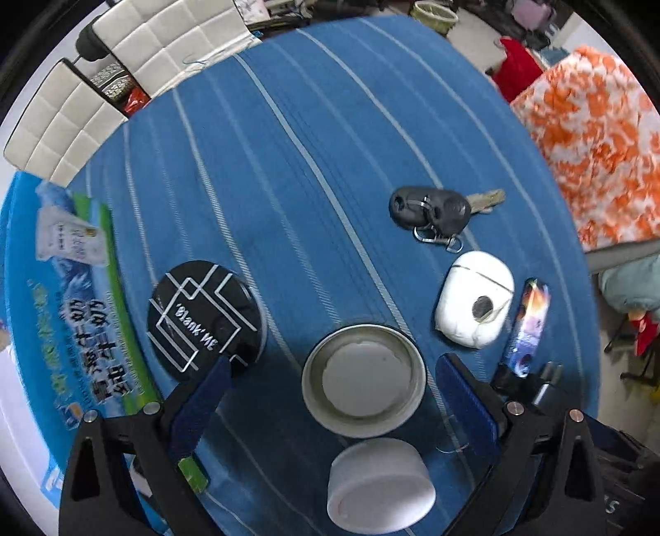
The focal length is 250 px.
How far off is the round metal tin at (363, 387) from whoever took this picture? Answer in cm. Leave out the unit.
12.3
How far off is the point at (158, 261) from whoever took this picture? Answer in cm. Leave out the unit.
15.1
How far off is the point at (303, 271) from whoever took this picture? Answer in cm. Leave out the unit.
14.8
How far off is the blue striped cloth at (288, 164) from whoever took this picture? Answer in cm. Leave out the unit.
15.1
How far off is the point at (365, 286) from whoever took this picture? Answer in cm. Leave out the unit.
14.6
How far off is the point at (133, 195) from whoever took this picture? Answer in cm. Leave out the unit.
15.5
